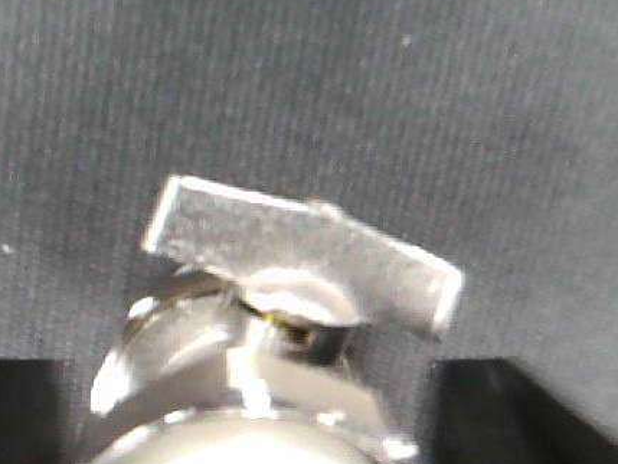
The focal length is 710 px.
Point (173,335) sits 11.3 cm from the camera.
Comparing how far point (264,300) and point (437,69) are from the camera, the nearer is point (264,300).
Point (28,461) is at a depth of 8.9 cm.
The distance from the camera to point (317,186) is 15.7 cm.
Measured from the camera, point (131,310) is 15.0 cm away.
